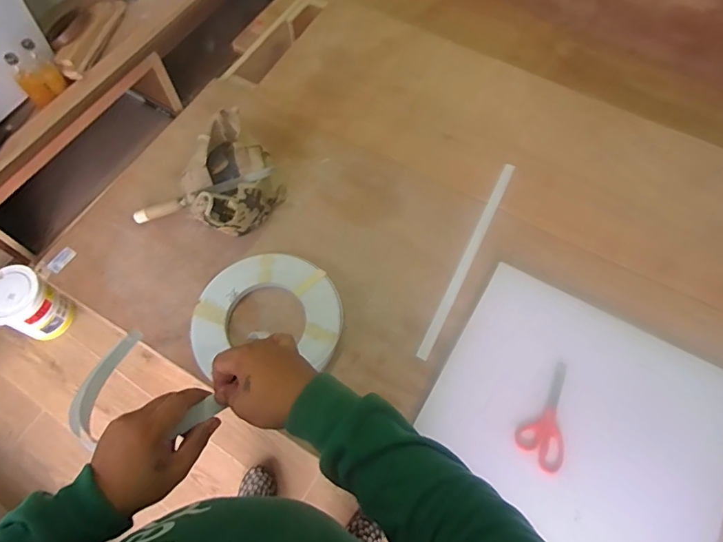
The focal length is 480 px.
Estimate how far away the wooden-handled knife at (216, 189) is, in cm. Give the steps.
Opposite edges: (133, 219), (273, 171)
True size parallel to the image plane ~ 29.7 cm
Size in pixels = sqrt((273 - 133)**2 + (219 - 171)**2) = 148 px
Depth = focal length * true size / size in pixels = 480 * 29.7 / 148 = 96.3 cm
